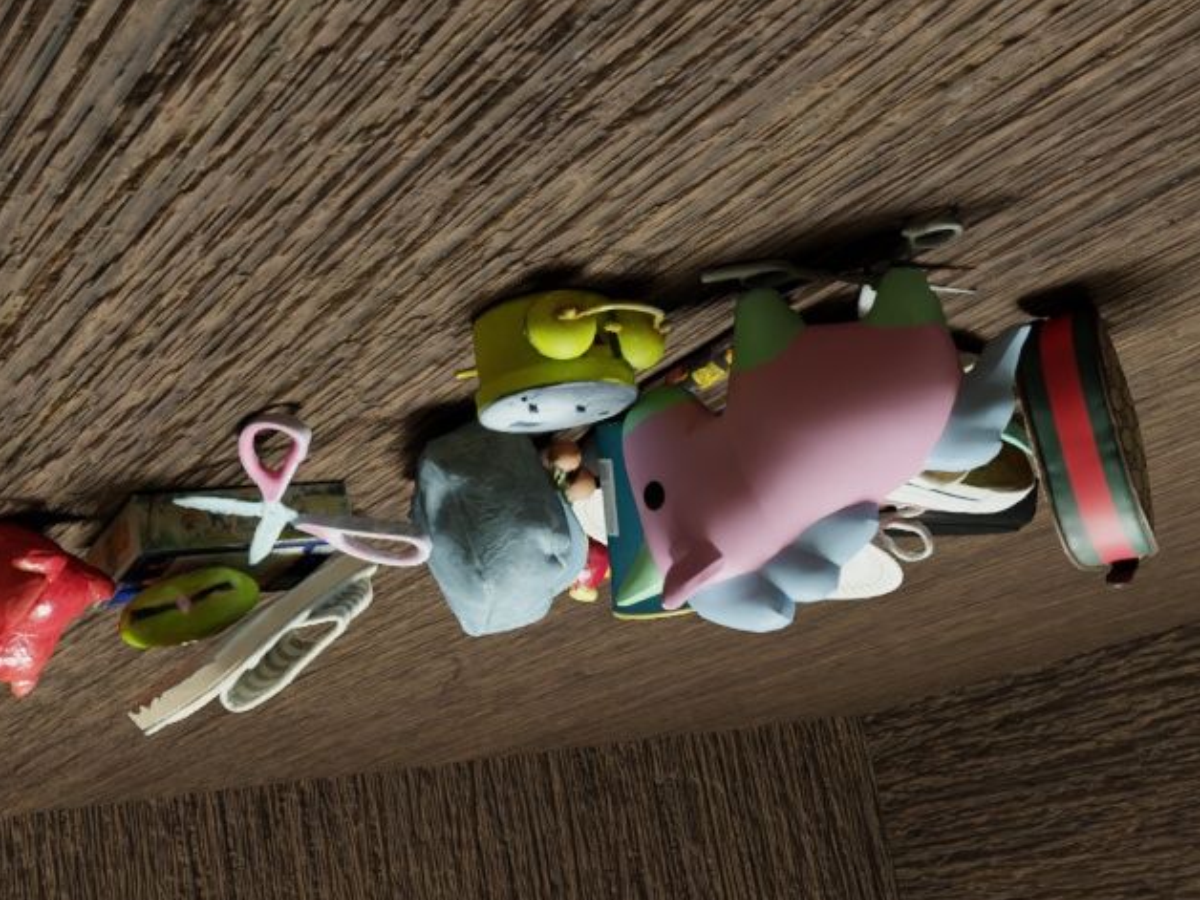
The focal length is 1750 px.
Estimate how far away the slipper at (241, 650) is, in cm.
116.5
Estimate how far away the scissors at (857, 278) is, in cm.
91.0
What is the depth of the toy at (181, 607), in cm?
114.1
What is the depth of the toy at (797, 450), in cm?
88.9
